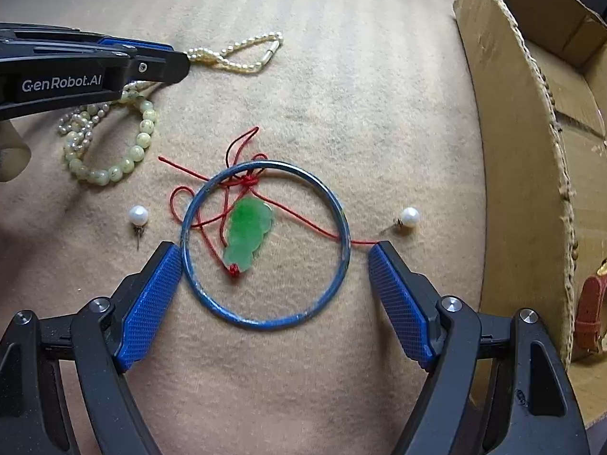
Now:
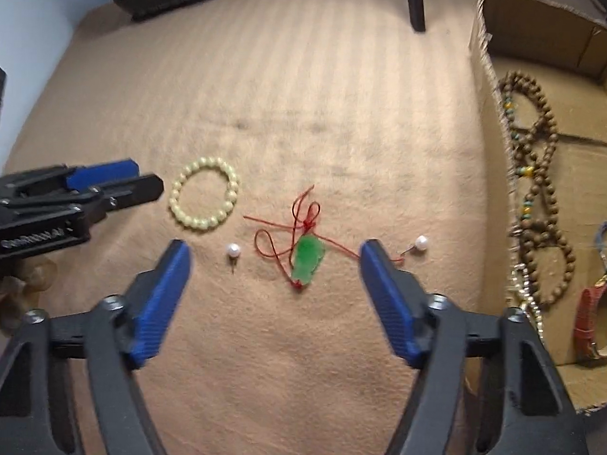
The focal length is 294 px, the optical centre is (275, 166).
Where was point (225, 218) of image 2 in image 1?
[131, 169]
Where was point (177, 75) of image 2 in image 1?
[104, 4]
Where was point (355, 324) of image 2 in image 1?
[318, 330]
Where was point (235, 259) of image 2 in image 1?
[140, 228]
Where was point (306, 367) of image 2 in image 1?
[249, 390]
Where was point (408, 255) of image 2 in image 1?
[390, 233]
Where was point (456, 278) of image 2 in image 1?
[453, 264]
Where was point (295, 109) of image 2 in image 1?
[240, 39]
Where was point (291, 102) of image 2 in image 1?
[236, 30]
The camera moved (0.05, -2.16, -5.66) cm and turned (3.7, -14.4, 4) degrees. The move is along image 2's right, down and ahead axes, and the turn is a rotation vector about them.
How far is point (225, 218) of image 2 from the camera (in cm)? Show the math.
Match in image 1: (131, 169)
Lens distortion: too large to triangulate
Estimated depth: about 20.2 cm
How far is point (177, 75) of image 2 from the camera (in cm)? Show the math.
Match in image 1: (104, 4)
Lens distortion: too large to triangulate
Estimated depth: about 29.6 cm
